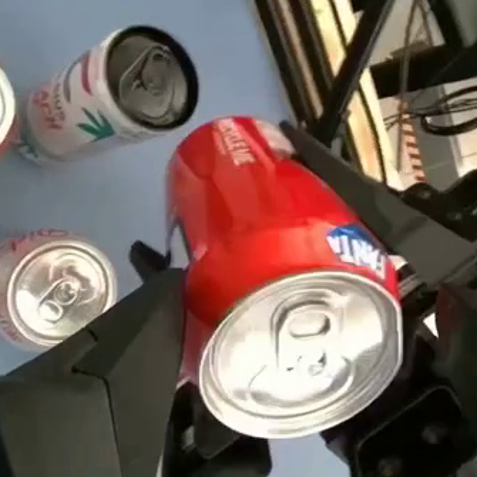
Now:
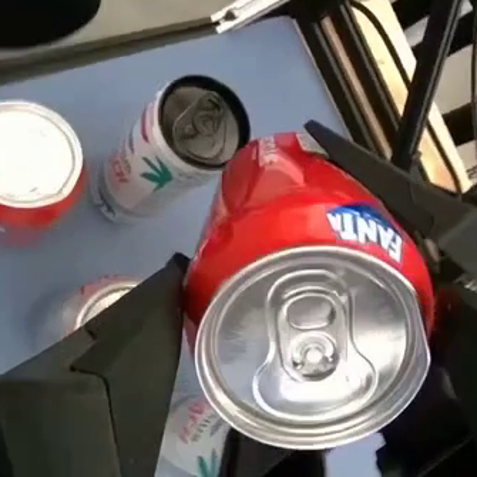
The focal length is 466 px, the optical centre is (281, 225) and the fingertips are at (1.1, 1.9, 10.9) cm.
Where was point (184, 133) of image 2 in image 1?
[130, 88]
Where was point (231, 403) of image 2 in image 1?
[224, 403]
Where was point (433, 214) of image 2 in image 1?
[391, 220]
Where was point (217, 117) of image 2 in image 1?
[165, 73]
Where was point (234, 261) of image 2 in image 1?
[243, 282]
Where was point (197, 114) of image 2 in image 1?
[144, 68]
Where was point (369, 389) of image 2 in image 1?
[345, 384]
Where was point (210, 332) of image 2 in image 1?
[215, 347]
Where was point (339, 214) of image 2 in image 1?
[337, 237]
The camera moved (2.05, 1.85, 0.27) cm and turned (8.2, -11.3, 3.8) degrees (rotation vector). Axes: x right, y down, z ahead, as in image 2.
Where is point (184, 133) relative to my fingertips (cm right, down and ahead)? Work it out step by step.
Match in image 1: (130, 88)
Lens distortion: small
With the camera's turn undone = (130, 88) rotated by (-8.2, 11.3, -3.8) degrees = (224, 169)
Disparity in x = 224 - 184 = 40 px
Pixels from centre = 224 - 281 = -57 px
Depth = (focal length · move right - pixels from centre · move ahead) / disparity = (466 · 2.05 - (-57) · 0.27) / 40 = (955.3 - (-15.39)) / 40 = 970.69 / 40 = 24.3 cm
Right of the camera = (x - centre x) · depth / focal length = (184 - 281) · 24.3 / 466 = -5.1 cm
Down from the camera = (y - centre y) · depth / focal length = (133 - 225) · 24.3 / 466 = -4.8 cm
From the fingertips = (right, down, depth) - fingertips = (-5.1, -4.8, 24.3) - (1.1, 1.9, 10.9) = (-6.2, -6.7, 13.4) cm
If I closed now, would that point be between the fingertips? no
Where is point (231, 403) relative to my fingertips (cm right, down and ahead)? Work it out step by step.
Match in image 1: (224, 403)
Lens distortion: small
With the camera's turn undone = (224, 403) rotated by (-8.2, 11.3, -3.8) degrees = (331, 485)
Disparity in x = 331 - 231 = 100 px
Pixels from centre = 331 - 281 = 50 px
Depth = (focal length · move right - pixels from centre · move ahead) / disparity = (466 · 2.05 - 50 · 0.27) / 100 = (955.3 - 13.5) / 100 = 941.8 / 100 = 9.4 cm
Right of the camera = (x - centre x) · depth / focal length = (231 - 281) · 9.4 / 466 = -1.0 cm
Down from the camera = (y - centre y) · depth / focal length = (403 - 225) · 9.4 / 466 = 3.6 cm
From the fingertips = (right, down, depth) - fingertips = (-1.0, 3.6, 9.4) - (1.1, 1.9, 10.9) = (-2.1, 1.7, -1.5) cm
If I closed now, would that point be between the fingertips? maybe
